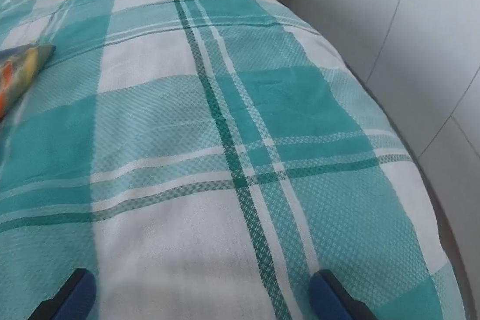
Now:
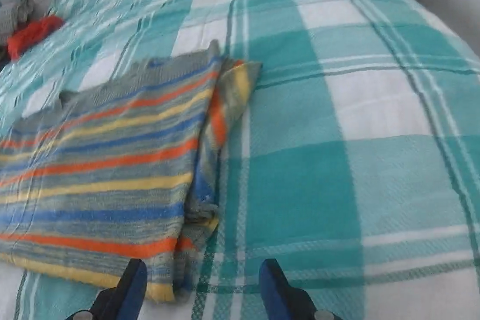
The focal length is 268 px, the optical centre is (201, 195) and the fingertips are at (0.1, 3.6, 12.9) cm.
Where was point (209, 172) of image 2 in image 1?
out of view
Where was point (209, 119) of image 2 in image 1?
out of view
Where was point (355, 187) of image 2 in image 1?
[95, 130]
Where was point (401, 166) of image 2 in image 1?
[148, 104]
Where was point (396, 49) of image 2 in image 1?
[188, 14]
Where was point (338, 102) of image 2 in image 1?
[106, 64]
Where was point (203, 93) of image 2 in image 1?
out of view
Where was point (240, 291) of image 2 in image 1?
out of view
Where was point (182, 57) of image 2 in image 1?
[4, 51]
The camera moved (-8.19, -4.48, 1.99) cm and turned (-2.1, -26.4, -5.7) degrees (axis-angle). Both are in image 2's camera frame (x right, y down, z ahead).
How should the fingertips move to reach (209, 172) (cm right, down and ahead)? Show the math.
Same point in image 1: out of view, so can't triangulate
Depth by eye ≈ 18.5 cm
Right of the camera = (x - centre x) · depth / focal length = (209 - 201) · 18.5 / 268 = 0.6 cm
Down from the camera = (y - centre y) · depth / focal length = (172 - 195) · 18.5 / 268 = -1.6 cm
Offset = (right, down, depth) - fingertips = (0.6, -1.6, 18.5) - (0.1, 3.6, 12.9) = (0.5, -5.2, 5.6) cm
Between the fingers? no
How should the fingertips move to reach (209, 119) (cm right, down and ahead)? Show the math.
Same point in image 1: out of view, so can't triangulate
Depth by eye ≈ 20.5 cm
Right of the camera ≈ 0.6 cm
Down from the camera ≈ -6.0 cm
Offset = (right, down, depth) - fingertips = (0.6, -6.0, 20.5) - (0.1, 3.6, 12.9) = (0.5, -9.6, 7.6) cm
Between the fingers? no
